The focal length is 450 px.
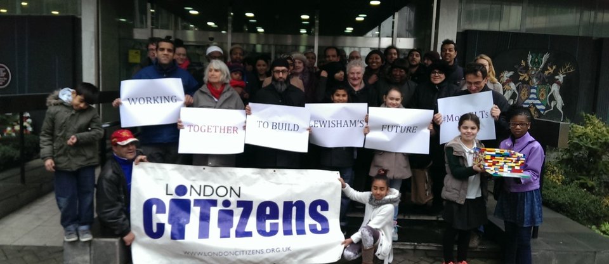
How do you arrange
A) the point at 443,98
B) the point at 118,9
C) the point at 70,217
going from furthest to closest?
the point at 118,9, the point at 443,98, the point at 70,217

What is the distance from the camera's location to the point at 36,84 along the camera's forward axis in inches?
383

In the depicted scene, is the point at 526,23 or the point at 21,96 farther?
the point at 526,23

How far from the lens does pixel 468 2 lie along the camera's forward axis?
1042 cm

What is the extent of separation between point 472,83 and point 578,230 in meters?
2.43

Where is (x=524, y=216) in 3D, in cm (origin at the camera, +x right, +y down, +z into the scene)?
(214, 82, 438)

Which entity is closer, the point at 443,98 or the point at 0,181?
the point at 443,98

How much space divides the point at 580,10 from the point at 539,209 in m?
8.68

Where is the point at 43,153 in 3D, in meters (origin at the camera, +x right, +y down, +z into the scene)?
(-2.42, 0.20, 4.18)

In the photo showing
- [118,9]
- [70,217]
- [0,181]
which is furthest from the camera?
[118,9]

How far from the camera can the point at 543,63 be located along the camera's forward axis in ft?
34.3

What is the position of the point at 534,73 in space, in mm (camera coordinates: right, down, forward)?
(5320, -1343, 10422)

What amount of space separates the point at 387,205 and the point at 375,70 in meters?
2.52

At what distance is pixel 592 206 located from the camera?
6754 mm

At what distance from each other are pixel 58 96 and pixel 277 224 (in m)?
2.47

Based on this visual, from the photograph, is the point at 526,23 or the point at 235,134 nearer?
the point at 235,134

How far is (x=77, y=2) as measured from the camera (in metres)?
9.79

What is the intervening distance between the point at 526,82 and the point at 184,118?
869 centimetres

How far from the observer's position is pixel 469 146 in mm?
4422

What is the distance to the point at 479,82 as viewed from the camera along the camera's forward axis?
16.2 feet

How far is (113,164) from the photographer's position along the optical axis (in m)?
4.20

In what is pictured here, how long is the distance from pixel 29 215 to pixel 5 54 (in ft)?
17.2

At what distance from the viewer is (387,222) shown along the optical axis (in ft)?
14.3
